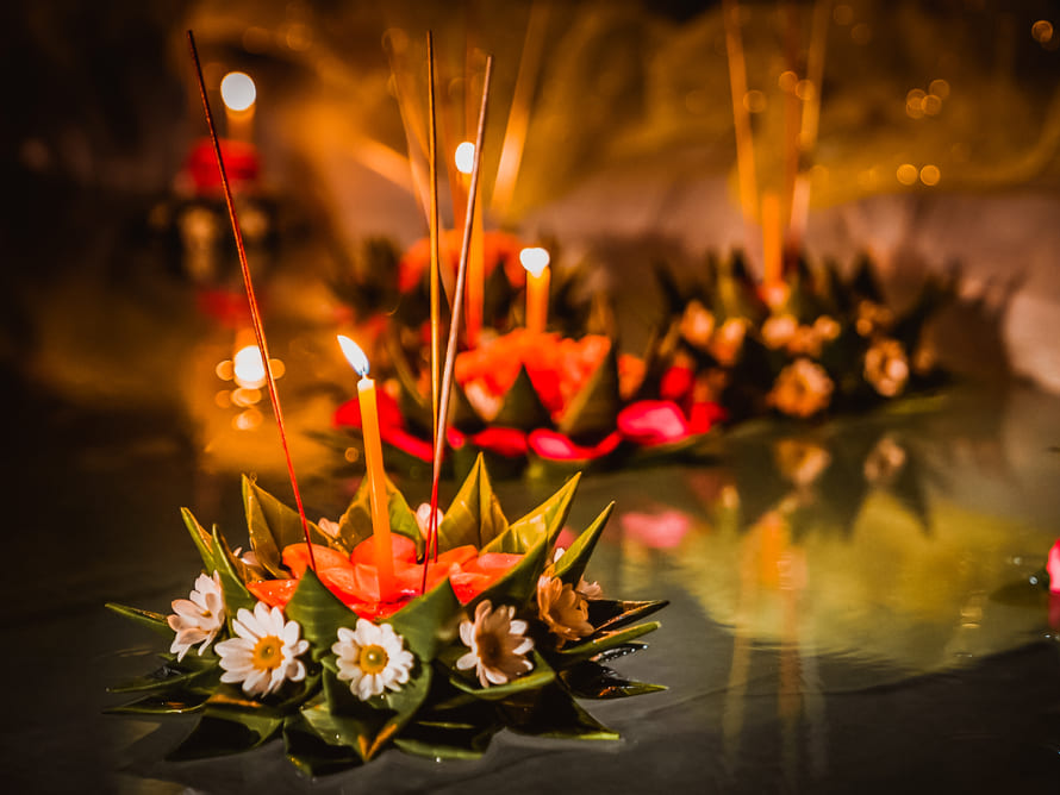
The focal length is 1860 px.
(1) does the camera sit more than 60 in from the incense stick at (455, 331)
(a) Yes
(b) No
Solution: b
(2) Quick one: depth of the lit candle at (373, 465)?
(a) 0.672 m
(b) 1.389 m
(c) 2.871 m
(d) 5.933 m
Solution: a
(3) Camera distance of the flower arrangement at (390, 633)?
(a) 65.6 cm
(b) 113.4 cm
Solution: a
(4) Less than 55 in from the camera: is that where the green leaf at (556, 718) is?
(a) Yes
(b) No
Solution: a
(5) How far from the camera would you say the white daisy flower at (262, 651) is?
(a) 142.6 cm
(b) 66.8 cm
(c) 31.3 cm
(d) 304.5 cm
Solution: b
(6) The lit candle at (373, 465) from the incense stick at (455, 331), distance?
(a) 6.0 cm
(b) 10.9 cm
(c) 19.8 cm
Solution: a
